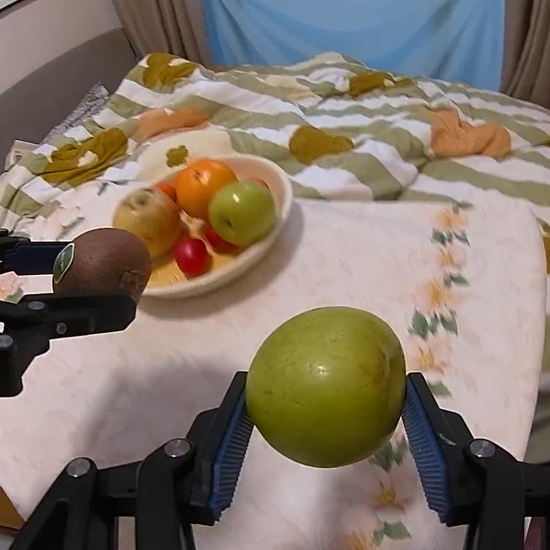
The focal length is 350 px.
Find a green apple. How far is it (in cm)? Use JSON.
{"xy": [324, 388], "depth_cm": 8.8}
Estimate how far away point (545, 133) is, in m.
0.728
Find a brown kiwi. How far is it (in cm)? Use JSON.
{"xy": [108, 258], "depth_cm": 13.2}
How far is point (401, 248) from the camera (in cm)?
30.2
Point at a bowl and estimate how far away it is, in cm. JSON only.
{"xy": [252, 167], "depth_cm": 36.0}
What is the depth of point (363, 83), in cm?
96.8
